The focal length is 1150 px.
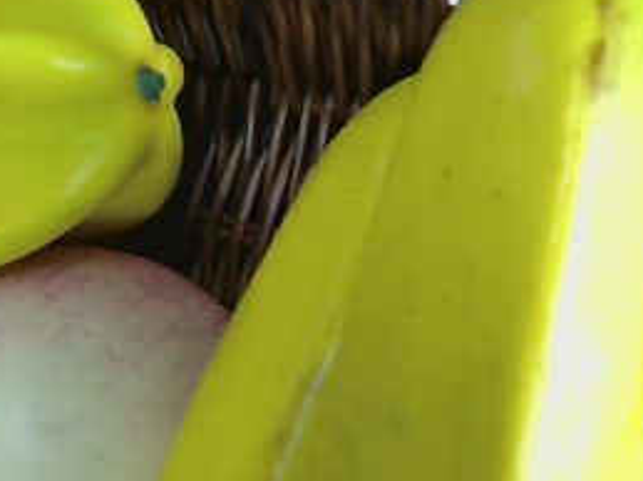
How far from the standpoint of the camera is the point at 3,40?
19.0cm

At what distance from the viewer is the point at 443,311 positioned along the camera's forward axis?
0.371ft

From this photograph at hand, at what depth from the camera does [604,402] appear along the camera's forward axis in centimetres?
10.9

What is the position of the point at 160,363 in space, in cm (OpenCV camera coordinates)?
(-2.8, 2.1, 19.8)

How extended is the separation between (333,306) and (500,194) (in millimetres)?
26

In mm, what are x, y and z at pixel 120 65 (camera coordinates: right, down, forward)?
(-35, -30, 199)

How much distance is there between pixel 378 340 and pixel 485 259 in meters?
0.01

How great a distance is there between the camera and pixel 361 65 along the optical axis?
0.22 meters

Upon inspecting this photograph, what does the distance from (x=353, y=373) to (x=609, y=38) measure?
43 mm

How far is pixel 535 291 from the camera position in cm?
10.8

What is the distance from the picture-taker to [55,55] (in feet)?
0.63

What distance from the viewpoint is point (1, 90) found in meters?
0.19

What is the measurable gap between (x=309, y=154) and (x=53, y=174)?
0.06 meters

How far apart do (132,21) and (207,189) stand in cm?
5.0

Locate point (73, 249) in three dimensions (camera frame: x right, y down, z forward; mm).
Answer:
(-46, 2, 214)

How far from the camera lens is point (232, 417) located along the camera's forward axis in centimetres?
13.9

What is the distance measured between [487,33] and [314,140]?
11.9cm

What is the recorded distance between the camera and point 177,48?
237 millimetres
